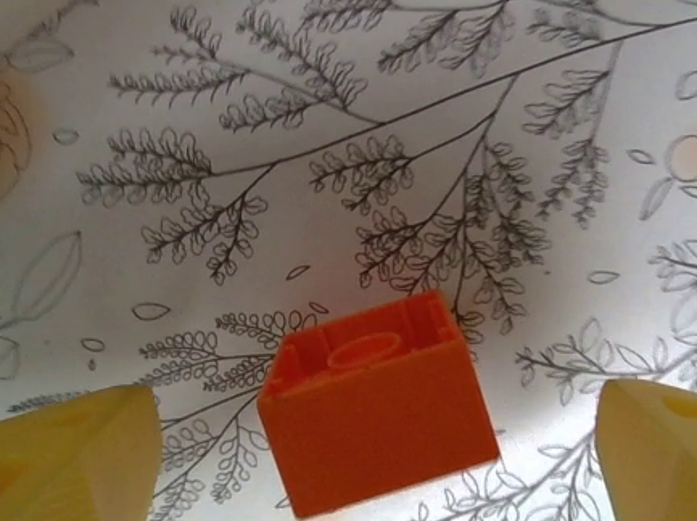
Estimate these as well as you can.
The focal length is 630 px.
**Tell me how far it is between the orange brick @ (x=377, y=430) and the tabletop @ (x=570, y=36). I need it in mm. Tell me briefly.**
Approximately 78 millimetres.

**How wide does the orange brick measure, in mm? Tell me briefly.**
The orange brick: about 31 millimetres.

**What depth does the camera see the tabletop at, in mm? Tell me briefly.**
Approximately 117 millimetres.

